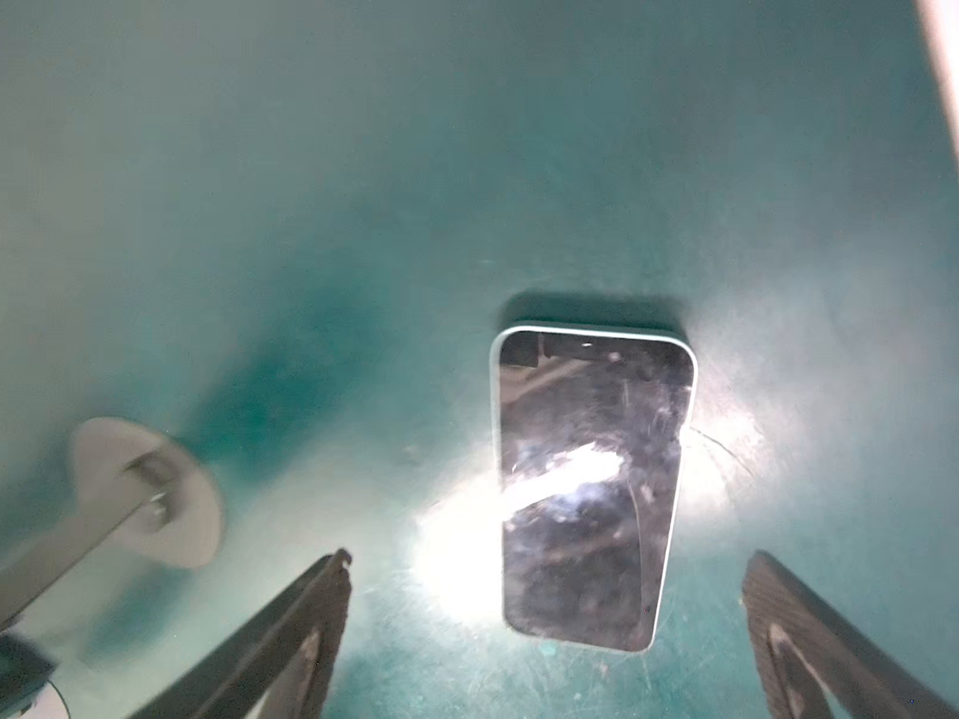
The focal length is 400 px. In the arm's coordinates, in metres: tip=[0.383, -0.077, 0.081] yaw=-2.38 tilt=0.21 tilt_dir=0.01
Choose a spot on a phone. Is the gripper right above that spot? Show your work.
Phone: pixel (591, 390)
Where the gripper would land: (568, 429)
Offset right in the picture ≈ 0.009 m
Offset up in the picture ≈ 0.016 m
Picture right, in the arm's axes = (cos(yaw), sin(yaw)) = (cos(-2.38), sin(-2.38)) = (-0.724, -0.690)
Picture up, in the arm's axes = (-sin(yaw), cos(yaw)) = (0.690, -0.724)
Move = offset right * picture right + offset up * picture up = 0.009 * (-0.724, -0.690) + 0.016 * (0.690, -0.724) = (0.005, -0.018) m
New position = tip + move = (0.383, -0.077) + (0.005, -0.018) = (0.388, -0.095) m
Length of the move = sqrt(0.005^2 + (-0.018)^2) = 0.019 m
Lined up (within 0.02 m)? 0.019 < 0.02, so yes
